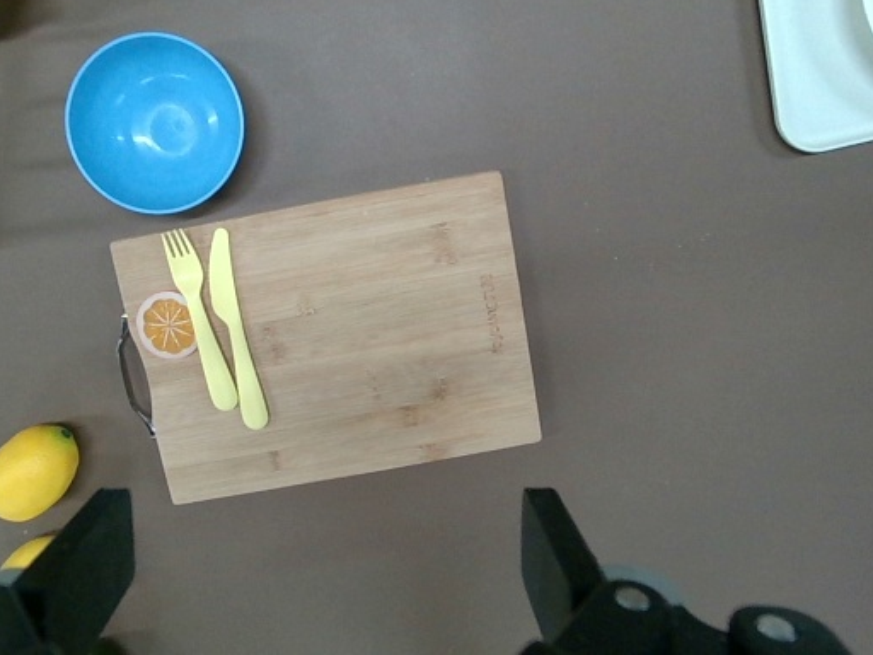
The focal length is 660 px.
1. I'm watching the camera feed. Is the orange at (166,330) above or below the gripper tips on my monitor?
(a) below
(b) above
b
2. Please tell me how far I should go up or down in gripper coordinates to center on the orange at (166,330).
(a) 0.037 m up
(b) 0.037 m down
b
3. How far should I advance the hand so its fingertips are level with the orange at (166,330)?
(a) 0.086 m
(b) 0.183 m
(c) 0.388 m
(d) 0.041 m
c
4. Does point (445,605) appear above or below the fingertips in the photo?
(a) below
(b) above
a
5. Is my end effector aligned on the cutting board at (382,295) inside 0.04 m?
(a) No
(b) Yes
b
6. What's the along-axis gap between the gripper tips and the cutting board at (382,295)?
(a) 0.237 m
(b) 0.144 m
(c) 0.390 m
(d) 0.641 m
c
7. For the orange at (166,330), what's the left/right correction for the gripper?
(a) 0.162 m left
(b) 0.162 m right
a
